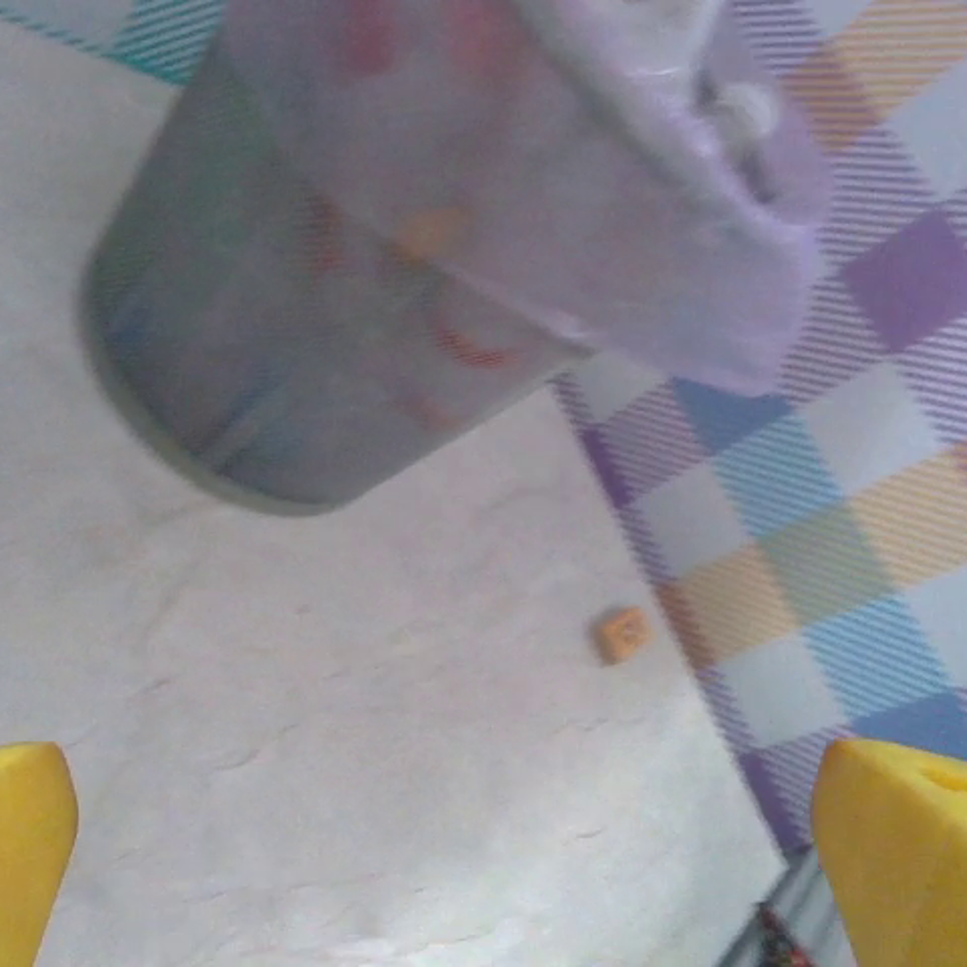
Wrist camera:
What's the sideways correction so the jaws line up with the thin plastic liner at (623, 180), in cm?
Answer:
5.8 centimeters right
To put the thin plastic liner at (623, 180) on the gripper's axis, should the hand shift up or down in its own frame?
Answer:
up
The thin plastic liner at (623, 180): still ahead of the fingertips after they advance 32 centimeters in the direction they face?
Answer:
no
